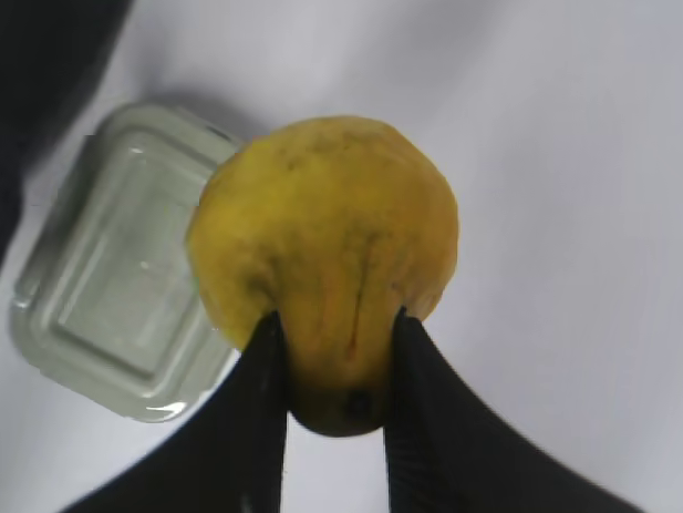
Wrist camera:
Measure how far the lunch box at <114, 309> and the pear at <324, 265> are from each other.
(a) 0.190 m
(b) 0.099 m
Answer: a
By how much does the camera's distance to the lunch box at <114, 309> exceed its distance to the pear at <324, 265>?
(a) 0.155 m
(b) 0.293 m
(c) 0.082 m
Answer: a
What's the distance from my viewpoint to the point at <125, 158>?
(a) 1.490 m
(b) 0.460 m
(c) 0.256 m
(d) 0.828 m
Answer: c
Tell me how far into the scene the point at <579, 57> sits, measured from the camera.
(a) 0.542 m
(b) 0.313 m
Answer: b
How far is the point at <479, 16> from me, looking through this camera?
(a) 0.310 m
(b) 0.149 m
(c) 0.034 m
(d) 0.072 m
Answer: a
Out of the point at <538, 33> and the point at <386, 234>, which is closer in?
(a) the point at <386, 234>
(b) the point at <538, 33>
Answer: a
